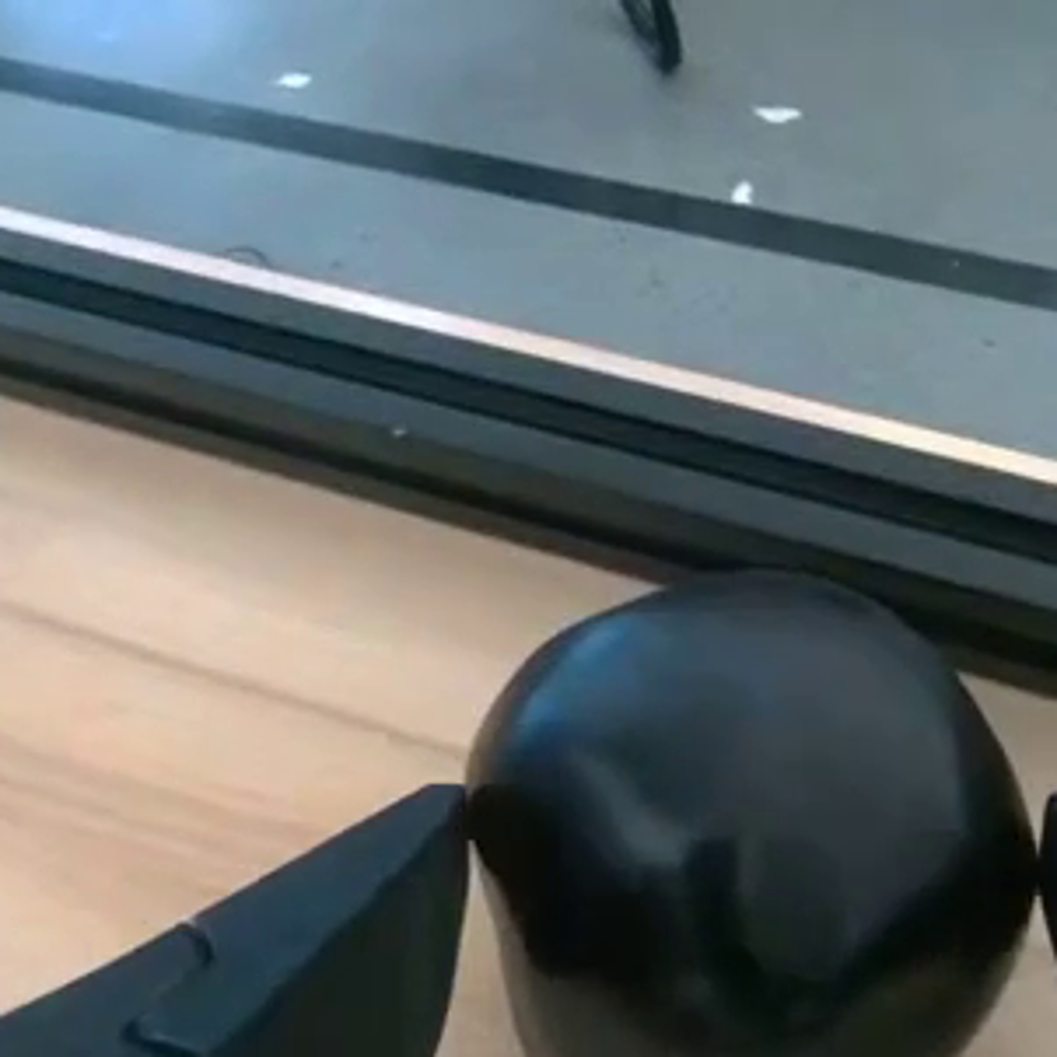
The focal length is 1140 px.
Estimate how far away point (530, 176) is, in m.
1.403
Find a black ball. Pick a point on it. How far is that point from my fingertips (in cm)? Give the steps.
Where the fingertips would meet: at (781, 831), depth ≈ 10.9 cm
Black ball: at (743, 820), depth ≈ 9.5 cm
Forward = object depth − fingertip depth = 9.5 − 10.9 = -1.4 cm
Right of the fingertips ≈ -0.5 cm
Down from the fingertips ≈ -0.3 cm
Total distance = √(forward² + right² + down²) = √((-1.4)² + (-0.5)² + (-0.3)²) = 1.5 cm
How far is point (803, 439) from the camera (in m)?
0.163
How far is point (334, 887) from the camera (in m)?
0.081
